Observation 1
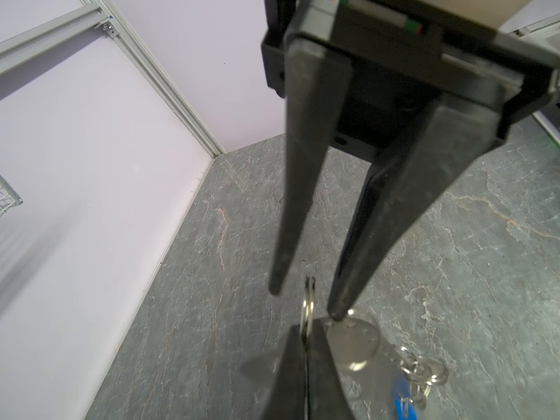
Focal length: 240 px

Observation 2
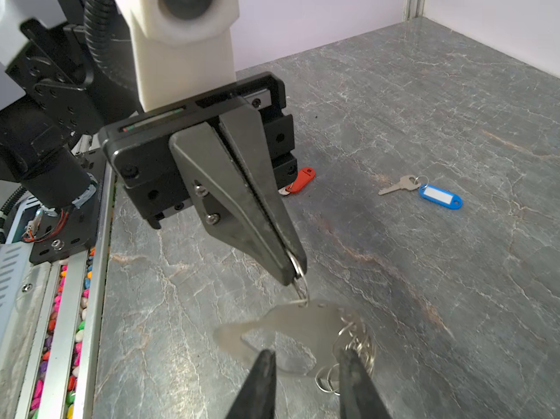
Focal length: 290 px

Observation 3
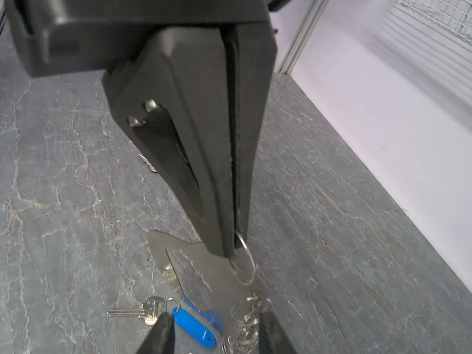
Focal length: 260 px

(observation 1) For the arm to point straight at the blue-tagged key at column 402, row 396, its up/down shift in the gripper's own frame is 17.6 centimetres down.
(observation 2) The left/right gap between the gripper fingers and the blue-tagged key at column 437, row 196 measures 15.6 centimetres right.
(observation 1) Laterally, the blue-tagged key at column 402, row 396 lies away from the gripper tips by 9.9 centimetres right.
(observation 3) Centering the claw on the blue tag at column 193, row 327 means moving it 1.9 centimetres left and 14.4 centimetres down.
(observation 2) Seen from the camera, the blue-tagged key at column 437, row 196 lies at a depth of 33.8 centimetres.
